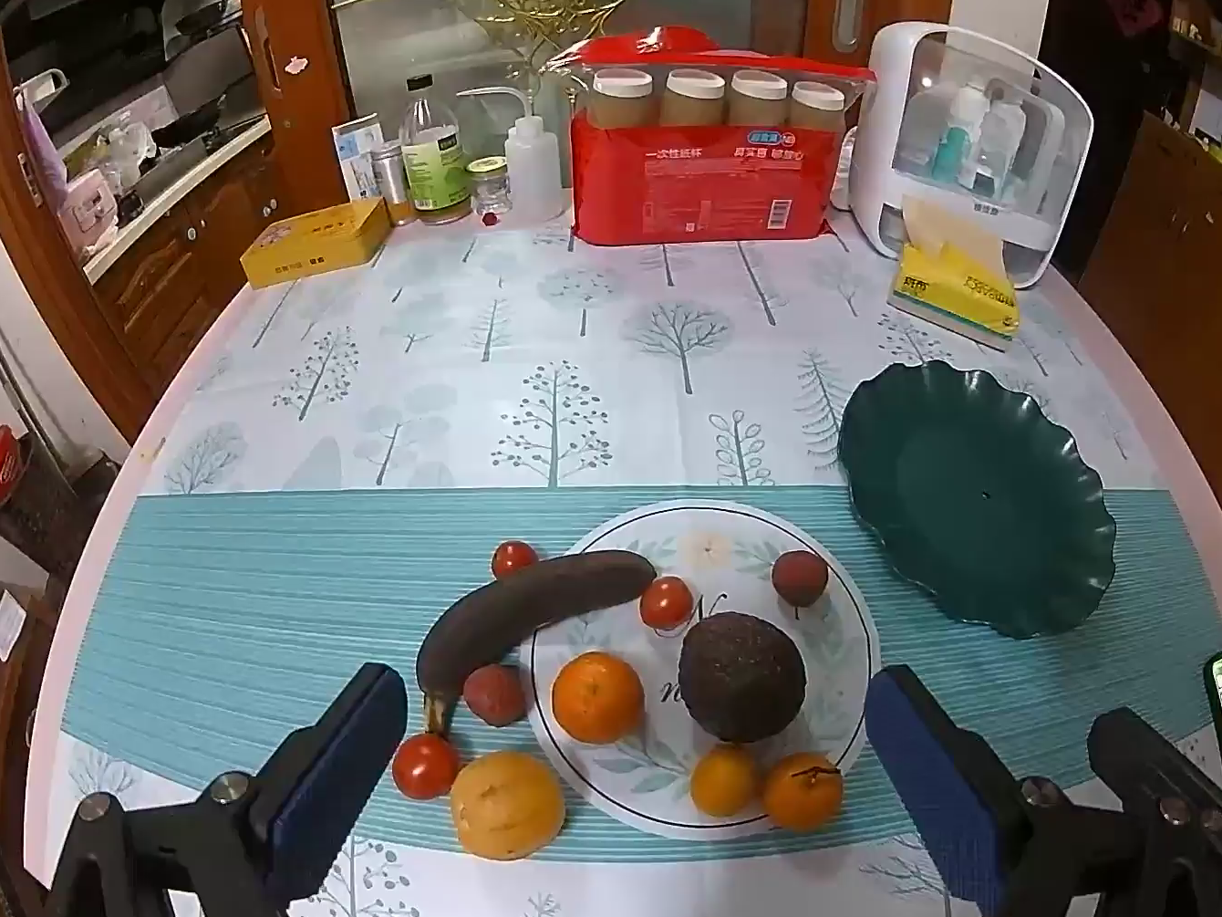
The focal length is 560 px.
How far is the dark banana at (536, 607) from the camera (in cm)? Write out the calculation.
Real span ≈ 12.7 cm
Endpoints: (423, 692), (614, 550)
Span in pixels = √((614 − 423)² + (692 − 550)²) = 238 px
Distance from the camera = focal length × real span / span in pixels = 560 × 12.7 / 238 = 29.9 cm
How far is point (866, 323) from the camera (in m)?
0.472
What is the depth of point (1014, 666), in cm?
28.2
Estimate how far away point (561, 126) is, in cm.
53.9
